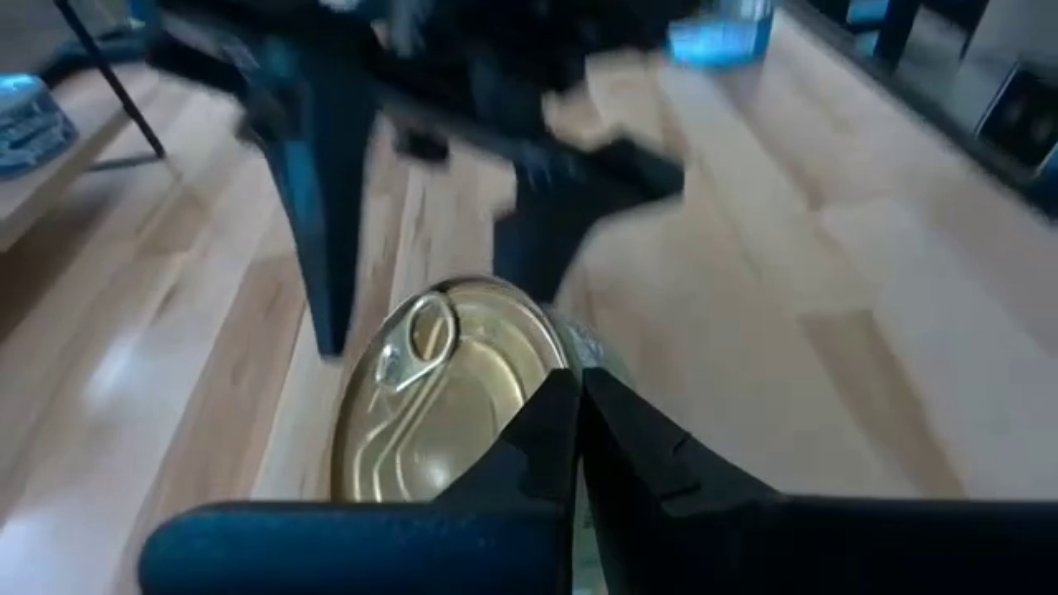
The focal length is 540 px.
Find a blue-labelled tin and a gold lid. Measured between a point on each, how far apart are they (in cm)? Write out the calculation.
Blue-labelled tin: pixel (38, 133), depth ~ 32.2 cm
Gold lid: pixel (465, 352), depth ~ 14.0 cm
Gap in the image plane ~ 30.5 cm
Depth gap = 32.2 - 14.0 = 18.2 cm
Straight-line distance = sqrt(gap in the image plane**2 + depth gap**2) = sqrt(30.5**2 + 18.2**2) = 35.5 cm
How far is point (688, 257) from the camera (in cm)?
26.3
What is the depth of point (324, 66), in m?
0.13
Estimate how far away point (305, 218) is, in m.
0.15
